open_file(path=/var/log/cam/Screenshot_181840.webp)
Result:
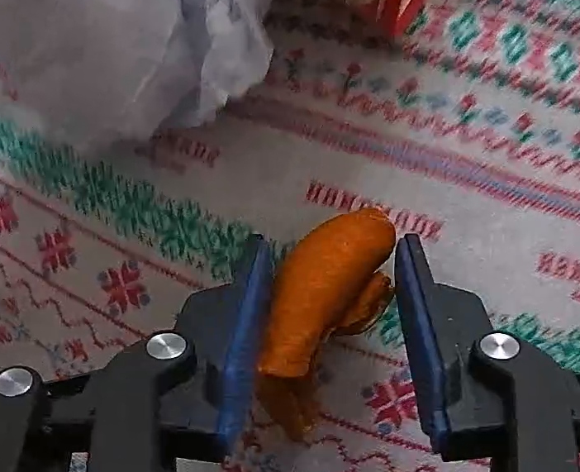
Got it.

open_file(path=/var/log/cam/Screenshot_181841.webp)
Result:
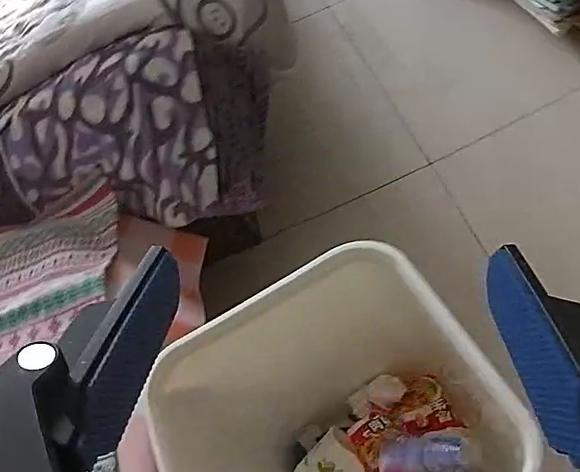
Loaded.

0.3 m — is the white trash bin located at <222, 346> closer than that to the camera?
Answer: no
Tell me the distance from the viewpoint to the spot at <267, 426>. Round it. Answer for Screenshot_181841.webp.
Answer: I'd estimate 0.49 m.
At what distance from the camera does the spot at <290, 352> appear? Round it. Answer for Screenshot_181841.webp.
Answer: Somewhere near 0.42 m.
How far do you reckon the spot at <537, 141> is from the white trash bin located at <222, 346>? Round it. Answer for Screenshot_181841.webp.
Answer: Around 0.54 m.
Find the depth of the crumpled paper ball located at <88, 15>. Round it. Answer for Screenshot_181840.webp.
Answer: About 0.11 m from the camera.
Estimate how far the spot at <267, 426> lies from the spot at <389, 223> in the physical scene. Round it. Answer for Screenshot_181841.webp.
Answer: Around 0.34 m, point to point.
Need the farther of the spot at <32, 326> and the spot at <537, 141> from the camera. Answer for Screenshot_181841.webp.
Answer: The spot at <537, 141>, by depth.
